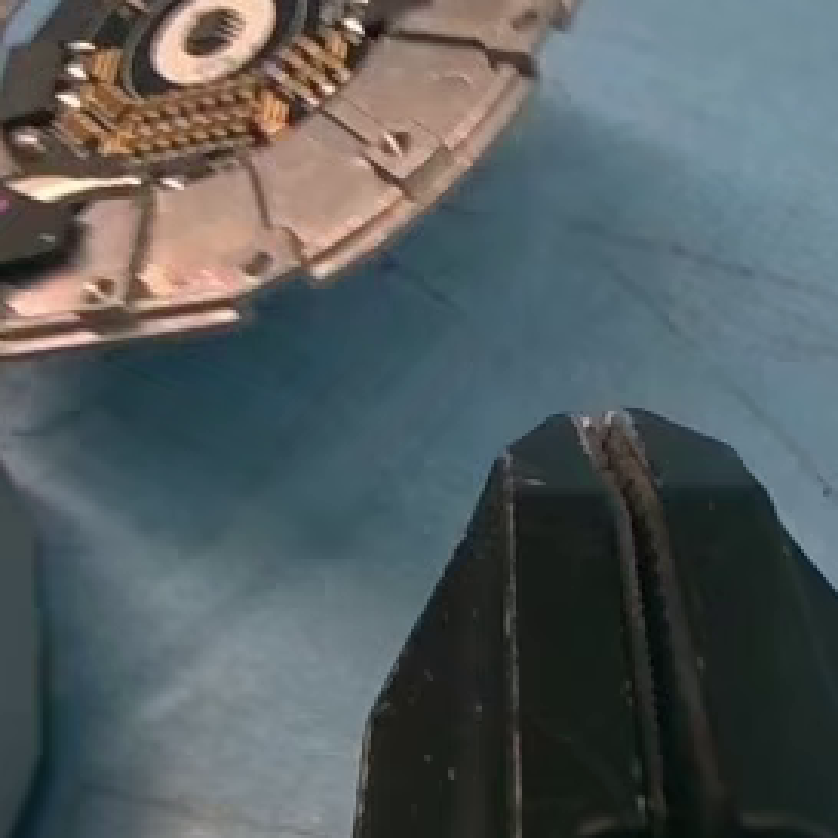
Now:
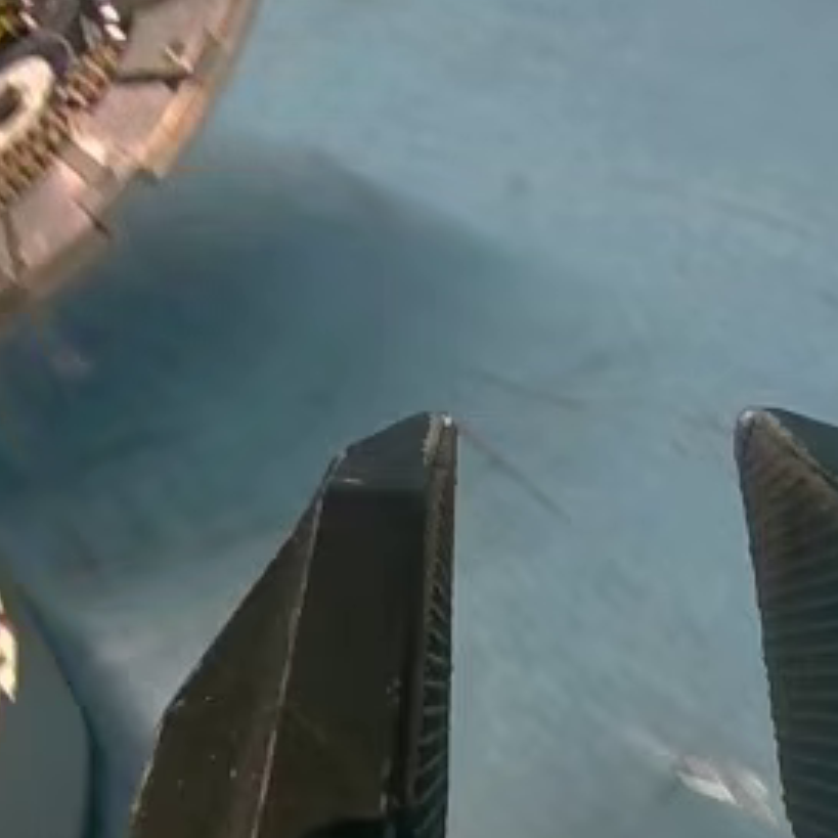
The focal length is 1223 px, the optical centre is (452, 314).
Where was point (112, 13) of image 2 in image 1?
moved
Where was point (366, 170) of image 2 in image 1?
out of view
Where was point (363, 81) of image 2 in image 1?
out of view
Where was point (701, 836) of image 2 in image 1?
hidden
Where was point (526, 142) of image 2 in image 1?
out of view
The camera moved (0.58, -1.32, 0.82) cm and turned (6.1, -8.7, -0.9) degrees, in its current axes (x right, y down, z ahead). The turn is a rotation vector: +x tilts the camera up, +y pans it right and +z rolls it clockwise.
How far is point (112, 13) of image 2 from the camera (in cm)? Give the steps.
Same point in image 1: it moved, so can't triangulate
Depth ≈ 16.2 cm
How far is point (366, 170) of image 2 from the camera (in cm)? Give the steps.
Same point in image 1: out of view, so can't triangulate
Depth ≈ 22.2 cm
